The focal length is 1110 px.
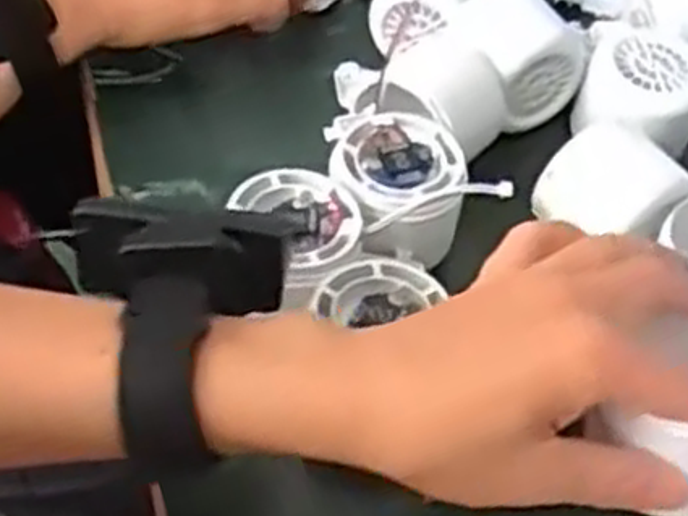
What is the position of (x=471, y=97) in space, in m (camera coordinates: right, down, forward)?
(0.059, -0.073, 0.523)

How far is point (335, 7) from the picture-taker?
2.026ft

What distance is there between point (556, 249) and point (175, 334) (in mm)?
134

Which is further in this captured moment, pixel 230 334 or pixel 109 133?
pixel 109 133

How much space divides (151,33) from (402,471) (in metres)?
0.293

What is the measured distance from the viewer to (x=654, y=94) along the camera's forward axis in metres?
0.531

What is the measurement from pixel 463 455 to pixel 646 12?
12.75 inches

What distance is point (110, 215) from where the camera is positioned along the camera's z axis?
0.371 metres

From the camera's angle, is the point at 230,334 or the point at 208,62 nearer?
the point at 230,334

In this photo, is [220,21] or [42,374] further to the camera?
[220,21]

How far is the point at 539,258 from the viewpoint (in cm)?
37.7

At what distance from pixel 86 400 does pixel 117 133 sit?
269mm

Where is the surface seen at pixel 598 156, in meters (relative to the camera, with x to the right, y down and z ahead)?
(0.111, -0.044, 0.497)

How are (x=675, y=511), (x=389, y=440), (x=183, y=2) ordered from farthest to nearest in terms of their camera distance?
(x=183, y=2) > (x=675, y=511) > (x=389, y=440)

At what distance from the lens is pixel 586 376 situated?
0.318m

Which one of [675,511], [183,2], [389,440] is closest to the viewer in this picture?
[389,440]

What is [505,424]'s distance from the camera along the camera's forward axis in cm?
32.2

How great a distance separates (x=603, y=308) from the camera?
0.343 metres

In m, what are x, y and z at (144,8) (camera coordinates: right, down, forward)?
(-0.094, -0.116, 0.536)

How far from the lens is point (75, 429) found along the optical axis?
33.3cm

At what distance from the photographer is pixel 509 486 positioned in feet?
1.107

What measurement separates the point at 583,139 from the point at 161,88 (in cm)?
21.7

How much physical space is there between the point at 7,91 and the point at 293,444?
26.2cm
